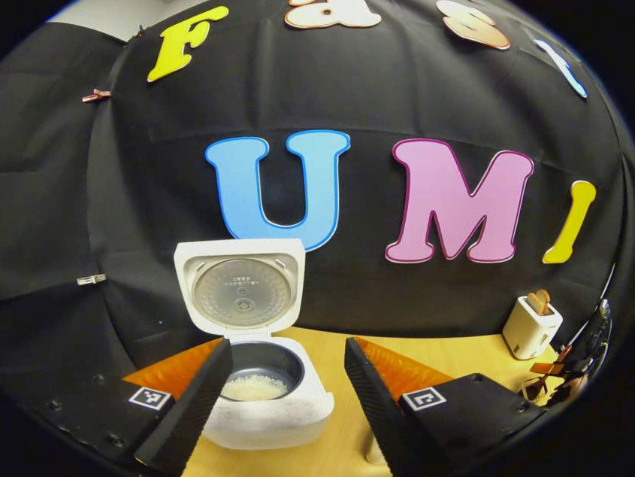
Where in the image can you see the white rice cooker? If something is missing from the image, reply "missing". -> (267, 408)
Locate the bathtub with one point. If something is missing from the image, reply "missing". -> missing
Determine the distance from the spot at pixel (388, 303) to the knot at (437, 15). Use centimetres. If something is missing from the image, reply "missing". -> missing
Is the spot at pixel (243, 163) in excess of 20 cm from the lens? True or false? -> true
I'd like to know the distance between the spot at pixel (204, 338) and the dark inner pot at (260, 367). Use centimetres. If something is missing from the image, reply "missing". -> Around 46.8 cm, point to point.
